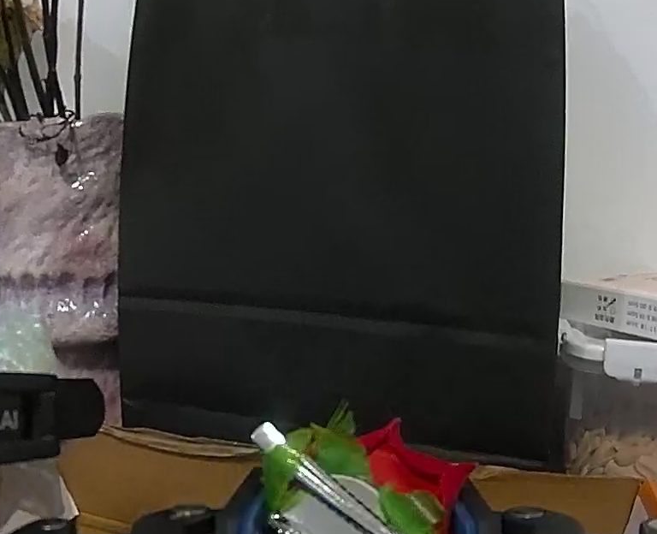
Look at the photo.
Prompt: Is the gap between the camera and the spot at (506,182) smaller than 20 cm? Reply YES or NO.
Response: NO

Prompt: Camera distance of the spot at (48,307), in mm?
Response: 385

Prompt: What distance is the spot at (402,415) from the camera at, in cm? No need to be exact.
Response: 32

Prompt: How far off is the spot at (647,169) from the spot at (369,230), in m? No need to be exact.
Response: 0.20

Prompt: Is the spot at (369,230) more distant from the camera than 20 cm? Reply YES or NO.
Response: YES

